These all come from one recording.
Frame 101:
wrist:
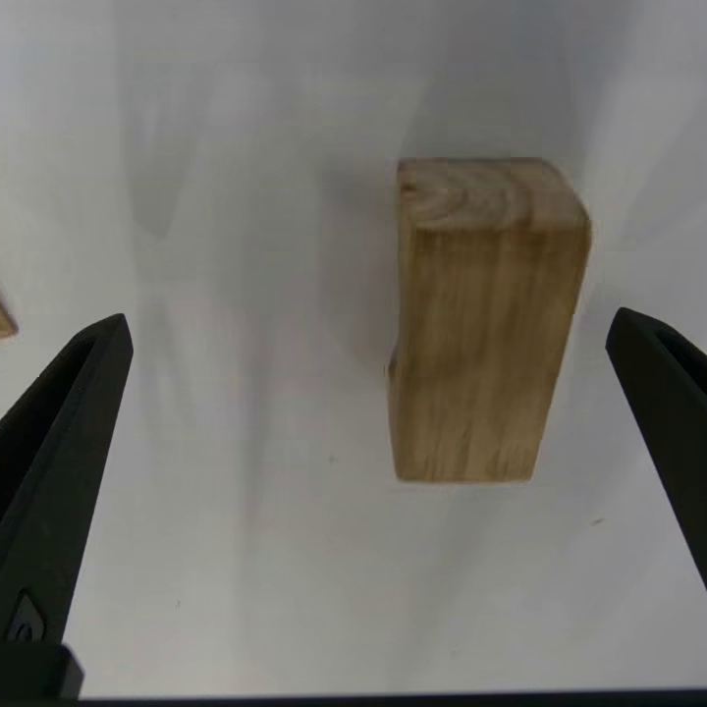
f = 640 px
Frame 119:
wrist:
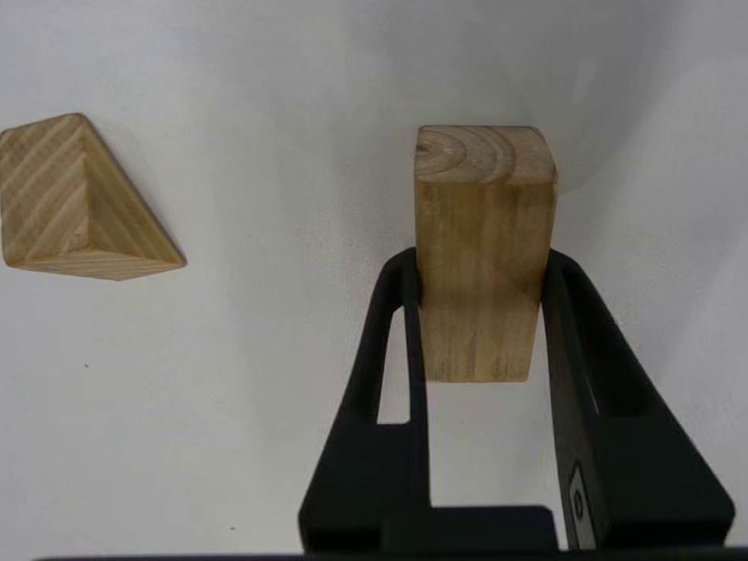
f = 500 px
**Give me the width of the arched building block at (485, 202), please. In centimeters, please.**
2.8 centimeters.

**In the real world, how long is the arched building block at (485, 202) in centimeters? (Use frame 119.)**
6.4 centimeters.

